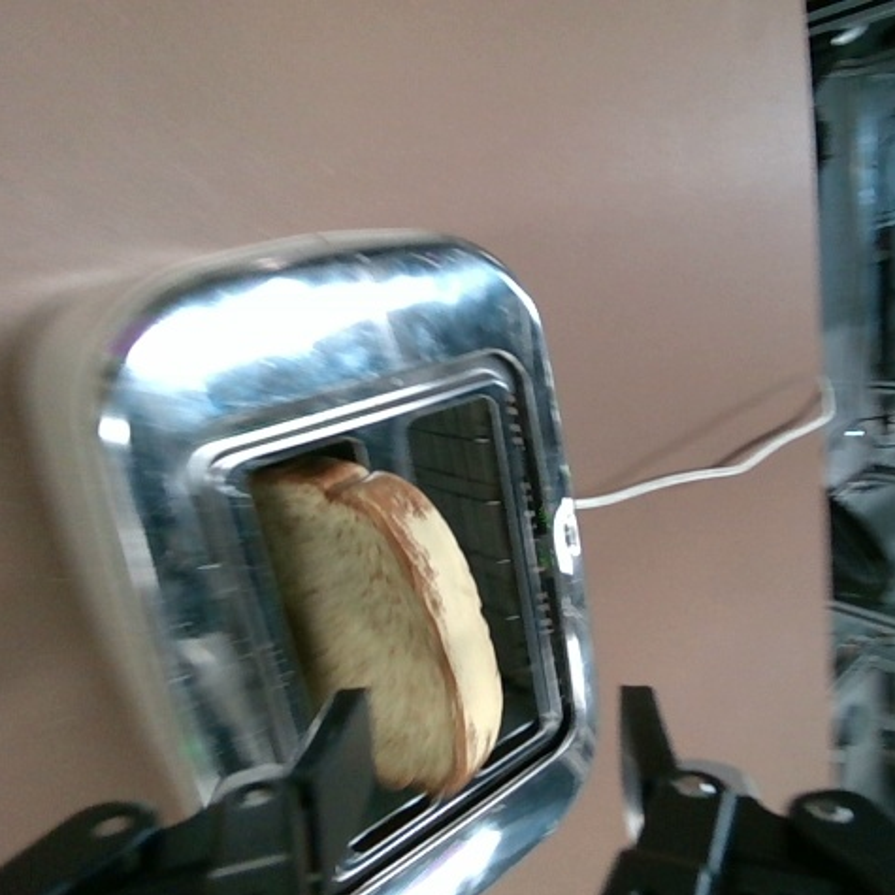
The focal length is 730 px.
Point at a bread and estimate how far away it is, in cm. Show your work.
Pixel: (379, 641)
Opposite edges: (335, 459), (443, 796)
Apparent size = √((443 - 335)² + (796 - 459)²) = 354 px
Physical size ≈ 10.4 cm
Distance = focal length × physical size / apparent size = 730 × 10.4 / 354 = 21.4 cm
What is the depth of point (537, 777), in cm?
29.0
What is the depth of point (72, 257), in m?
0.316
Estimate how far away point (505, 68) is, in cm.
44.6
